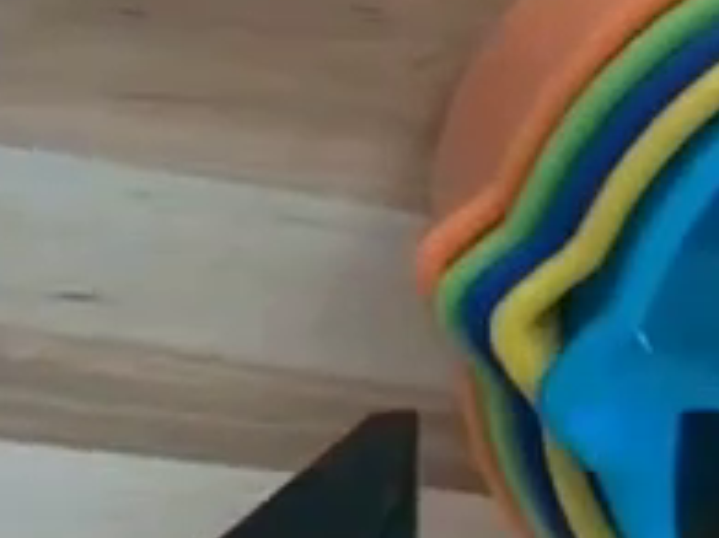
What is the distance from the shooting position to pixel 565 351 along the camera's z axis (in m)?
0.105

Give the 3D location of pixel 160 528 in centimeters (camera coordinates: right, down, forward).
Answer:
(-3.0, 4.0, 18.7)

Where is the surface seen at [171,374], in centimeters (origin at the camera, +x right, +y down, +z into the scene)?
(-2.7, 1.5, 17.8)

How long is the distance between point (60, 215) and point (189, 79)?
0.026m

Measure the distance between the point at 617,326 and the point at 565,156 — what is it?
1.6 centimetres

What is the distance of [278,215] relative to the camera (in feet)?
0.559

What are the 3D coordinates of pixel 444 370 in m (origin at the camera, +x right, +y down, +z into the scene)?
(0.013, 0.015, 0.181)

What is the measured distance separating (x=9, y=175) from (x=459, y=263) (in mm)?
78

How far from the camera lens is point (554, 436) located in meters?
0.109

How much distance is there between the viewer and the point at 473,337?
11.1cm

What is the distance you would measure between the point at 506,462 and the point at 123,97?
0.254ft

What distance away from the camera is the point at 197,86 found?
16.3 centimetres

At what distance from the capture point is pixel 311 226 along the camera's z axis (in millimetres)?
171

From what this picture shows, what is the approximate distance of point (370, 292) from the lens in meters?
0.176

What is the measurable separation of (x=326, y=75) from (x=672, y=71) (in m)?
0.069

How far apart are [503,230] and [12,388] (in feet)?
0.307

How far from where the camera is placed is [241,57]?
16.2 centimetres

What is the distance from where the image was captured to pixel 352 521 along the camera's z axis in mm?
81
